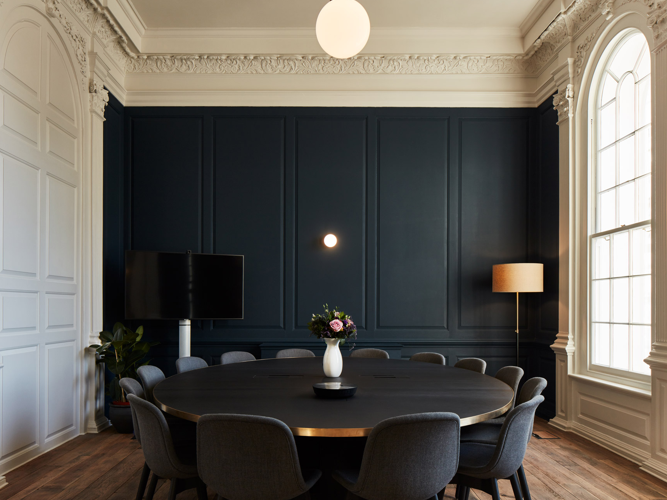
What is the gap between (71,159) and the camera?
484cm

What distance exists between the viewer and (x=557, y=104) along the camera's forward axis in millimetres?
5383

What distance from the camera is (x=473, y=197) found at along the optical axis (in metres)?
6.02

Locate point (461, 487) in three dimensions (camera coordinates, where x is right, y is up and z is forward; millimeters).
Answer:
(705, -1309, 2816)

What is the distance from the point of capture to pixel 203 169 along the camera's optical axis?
605cm

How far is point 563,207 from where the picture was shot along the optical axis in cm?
528

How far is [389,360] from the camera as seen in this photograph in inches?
170

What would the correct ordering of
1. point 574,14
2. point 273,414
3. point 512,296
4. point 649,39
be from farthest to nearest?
point 512,296
point 574,14
point 649,39
point 273,414

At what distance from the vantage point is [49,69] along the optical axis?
4453mm

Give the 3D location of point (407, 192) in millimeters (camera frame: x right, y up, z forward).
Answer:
(876, 674, 6028)

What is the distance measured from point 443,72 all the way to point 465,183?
1.33 meters

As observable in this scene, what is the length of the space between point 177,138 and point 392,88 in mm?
2599

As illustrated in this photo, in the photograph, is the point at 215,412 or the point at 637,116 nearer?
the point at 215,412

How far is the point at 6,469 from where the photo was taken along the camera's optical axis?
3728mm

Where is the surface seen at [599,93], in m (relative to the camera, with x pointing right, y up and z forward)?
(2.56, 1.50, 4.89)

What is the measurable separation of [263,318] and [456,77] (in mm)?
3628

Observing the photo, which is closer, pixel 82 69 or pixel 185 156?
pixel 82 69

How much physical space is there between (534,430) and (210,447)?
3.90 metres

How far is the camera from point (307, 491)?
2.23m

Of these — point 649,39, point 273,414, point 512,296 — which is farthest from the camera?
point 512,296

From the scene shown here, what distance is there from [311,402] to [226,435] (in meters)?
0.57

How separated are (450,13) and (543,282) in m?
3.13

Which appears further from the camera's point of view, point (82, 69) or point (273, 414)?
point (82, 69)
